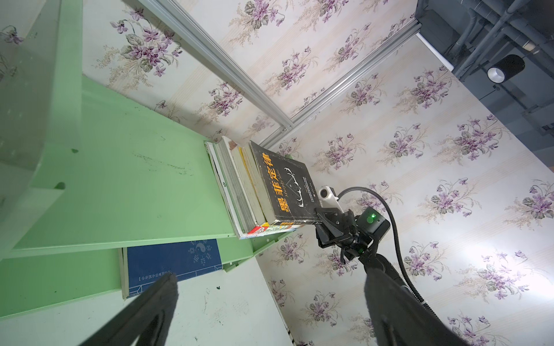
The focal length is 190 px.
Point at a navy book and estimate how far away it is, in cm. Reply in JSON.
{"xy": [189, 258], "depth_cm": 36.8}
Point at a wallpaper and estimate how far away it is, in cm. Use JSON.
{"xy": [408, 138], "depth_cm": 69.9}
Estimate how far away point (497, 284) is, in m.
0.576
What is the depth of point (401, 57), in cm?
72.5
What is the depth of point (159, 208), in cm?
21.9
